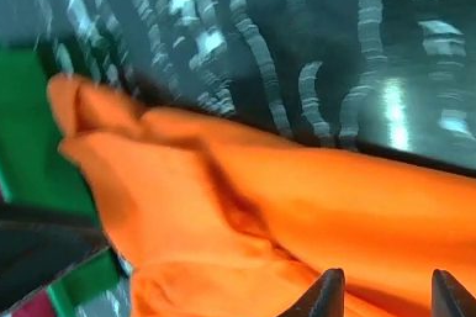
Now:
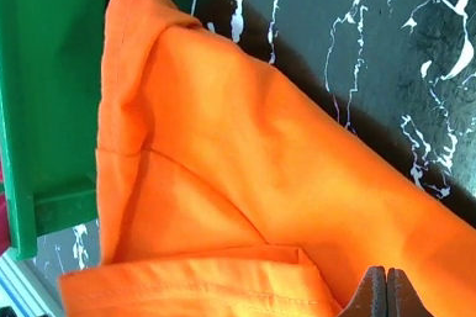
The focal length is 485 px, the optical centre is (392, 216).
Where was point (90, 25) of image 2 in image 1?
[59, 146]
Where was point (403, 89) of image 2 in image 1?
[194, 79]
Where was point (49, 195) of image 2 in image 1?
[71, 271]
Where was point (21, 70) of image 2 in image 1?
[22, 187]
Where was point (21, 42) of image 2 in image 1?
[16, 169]
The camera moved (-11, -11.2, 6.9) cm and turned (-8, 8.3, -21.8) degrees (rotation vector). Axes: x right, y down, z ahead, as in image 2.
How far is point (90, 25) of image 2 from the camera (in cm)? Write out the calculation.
In image 1: (59, 146)
Lens distortion: too large to triangulate
Depth by eye ≈ 27.6 cm
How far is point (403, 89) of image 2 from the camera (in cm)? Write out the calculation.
In image 1: (194, 79)
Lens distortion: small
Without the rotation = (194, 79) rotated by (8, -8.3, 21.8) degrees = (182, -97)
Disparity in x = 182 − 403 = -221 px
Pixels from centre = 182 − 392 = -210 px
Depth = (focal length × move right − pixels from centre × move ahead) ÷ disparity = (485 × (-11) − (-210) × 6.9) ÷ (-221) = (-5335 − (-1449)) ÷ (-221) = -3886 ÷ (-221) = 17.6 cm
